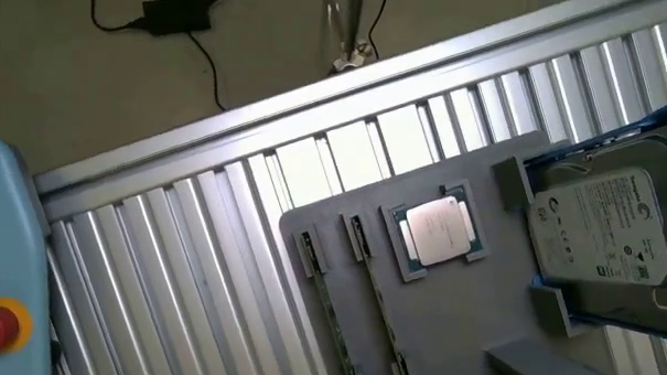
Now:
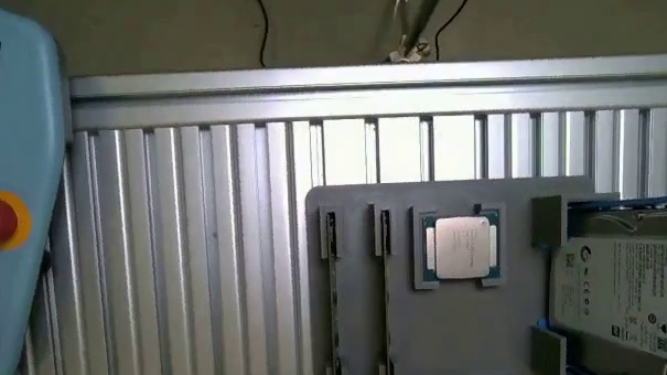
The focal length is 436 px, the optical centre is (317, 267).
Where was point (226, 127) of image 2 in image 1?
[188, 180]
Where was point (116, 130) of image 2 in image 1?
[88, 212]
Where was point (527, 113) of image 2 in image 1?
[464, 87]
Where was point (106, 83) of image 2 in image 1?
[67, 172]
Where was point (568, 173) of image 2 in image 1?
[520, 132]
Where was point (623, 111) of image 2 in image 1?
[555, 60]
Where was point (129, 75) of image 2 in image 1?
[87, 158]
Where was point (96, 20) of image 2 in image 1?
[56, 109]
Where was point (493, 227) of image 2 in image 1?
[462, 204]
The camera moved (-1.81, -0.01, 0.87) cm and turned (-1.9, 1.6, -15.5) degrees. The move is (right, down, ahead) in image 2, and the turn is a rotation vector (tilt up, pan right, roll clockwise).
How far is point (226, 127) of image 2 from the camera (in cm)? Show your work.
Same point in image 1: (188, 180)
Lens distortion: small
Corrected for the turn = (188, 180) rotated by (1.9, -1.6, 15.5) degrees = (204, 131)
Parallax in x = 204 - 226 = -22 px
Pixels from centre = 204 - 317 = -113 px
Depth = (focal length * move right - pixels from centre * move ahead) / parallax = (436 * (-1.81) - (-113) * 0.87) / (-22) = (-789.16 - (-98.31)) / (-22) = -690.85 / (-22) = 31.4 cm
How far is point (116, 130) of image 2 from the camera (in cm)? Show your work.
Same point in image 1: (88, 212)
Lens distortion: small
Corrected for the turn = (88, 212) rotated by (1.9, -1.6, 15.5) degrees = (96, 134)
Parallax in x = 96 - 116 = -20 px
Pixels from centre = 96 - 317 = -221 px
Depth = (focal length * move right - pixels from centre * move ahead) / parallax = (436 * (-1.81) - (-221) * 0.87) / (-20) = (-789.16 - (-192.27)) / (-20) = -596.89 / (-20) = 29.8 cm
